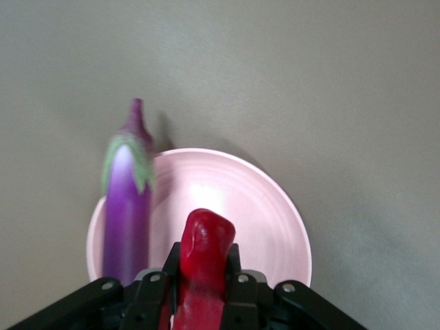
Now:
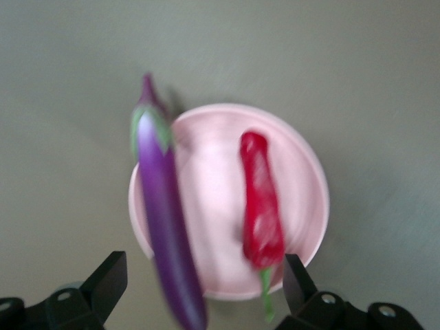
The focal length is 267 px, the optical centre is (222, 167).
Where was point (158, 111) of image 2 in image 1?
[140, 146]
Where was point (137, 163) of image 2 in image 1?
[105, 197]
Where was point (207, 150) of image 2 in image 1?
[189, 192]
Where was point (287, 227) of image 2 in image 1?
hidden
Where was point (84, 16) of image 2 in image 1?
[81, 15]
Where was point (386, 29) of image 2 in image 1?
[404, 106]
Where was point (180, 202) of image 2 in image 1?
[146, 249]
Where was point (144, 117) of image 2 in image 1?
[123, 149]
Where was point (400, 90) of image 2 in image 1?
[407, 171]
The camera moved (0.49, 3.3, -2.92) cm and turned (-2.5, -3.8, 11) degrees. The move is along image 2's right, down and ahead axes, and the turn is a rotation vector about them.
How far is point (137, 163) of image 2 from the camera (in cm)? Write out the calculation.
Match in image 1: (105, 197)
Lens distortion: small
Without the rotation = (105, 197) rotated by (2.5, 3.8, -11) degrees = (132, 204)
Disparity in y = 204 − 163 = 41 px
Pixels from centre = 204 − 167 = 37 px
Depth = (focal length × move down − pixels from centre × move ahead) ÷ disparity = (267 × 3.3 − 37 × (-2.92)) ÷ 41 = (881.1 − (-108.04)) ÷ 41 = 989.14 ÷ 41 = 24.1 cm
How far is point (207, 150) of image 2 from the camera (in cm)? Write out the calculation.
Match in image 1: (189, 192)
Lens distortion: small
Without the rotation = (189, 192) rotated by (2.5, 3.8, -11) degrees = (211, 184)
Disparity in y = 184 − 150 = 34 px
Pixels from centre = 184 − 167 = 17 px
Depth = (focal length × move down − pixels from centre × move ahead) ÷ disparity = (267 × 3.3 − 17 × (-2.92)) ÷ 34 = (881.1 − (-49.64)) ÷ 34 = 930.74 ÷ 34 = 27.4 cm
